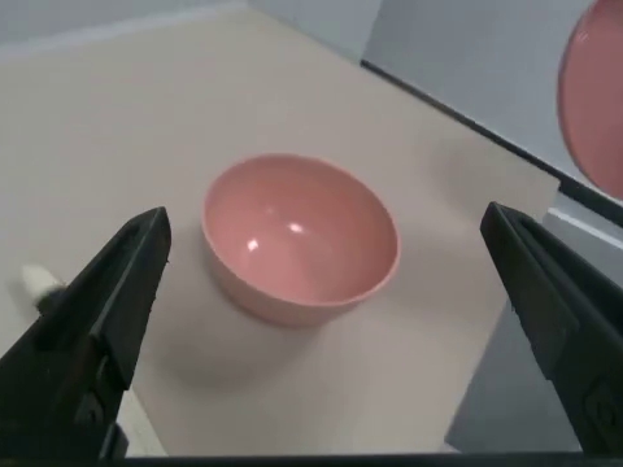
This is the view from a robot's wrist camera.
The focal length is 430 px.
### Compute the norm of the vector from the surface at column 118, row 374 to the surface at column 53, row 283. A rough figure will do.
Roughly 24 cm.

### How far is the surface at column 209, row 247 from the surface at column 151, row 161? A rough figure will do.
That's roughly 20 cm.

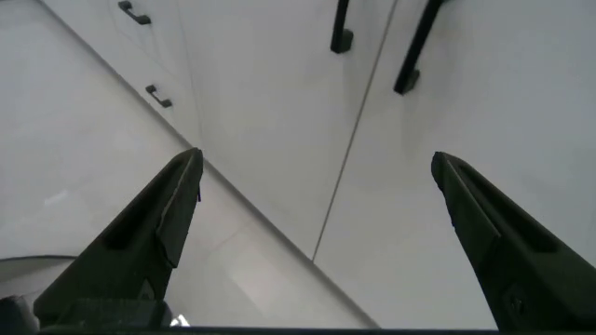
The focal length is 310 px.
### Compute the norm of the vector from the surface at column 551, row 249 to the surface at column 107, row 33. A rough figure will do.
Roughly 109 cm.

### How far is the surface at column 330, row 33 from the surface at column 92, row 189? A rough figure will do.
That's roughly 85 cm.

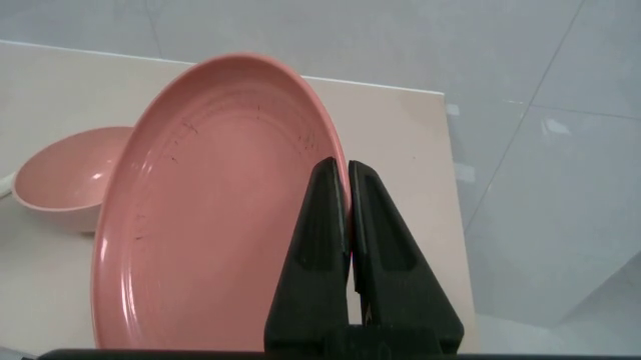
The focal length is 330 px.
### Compute the norm of the vector from the surface at column 201, row 239 to the surface at column 595, row 94. A rough figure will do.
Roughly 73 cm.

### How far is the surface at column 385, row 263 from the surface at column 498, row 63? A rough figure will do.
That's roughly 64 cm.

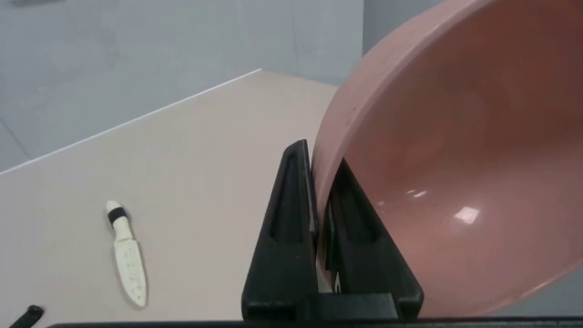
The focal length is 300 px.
### Compute the norm of the vector from the surface at column 57, row 133 to the surface at column 200, row 143. A rough figure will do.
Roughly 31 cm.

### How far is the surface at column 240, row 221 from the surface at column 508, row 283? A rough figure will do.
That's roughly 31 cm.

